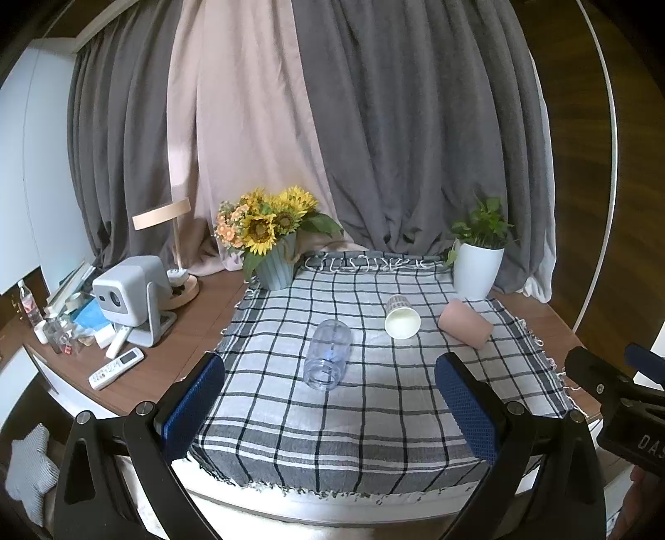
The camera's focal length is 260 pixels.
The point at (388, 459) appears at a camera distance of 274 mm.
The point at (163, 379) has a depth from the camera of 402 mm.
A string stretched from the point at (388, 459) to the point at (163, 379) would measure 430 mm.
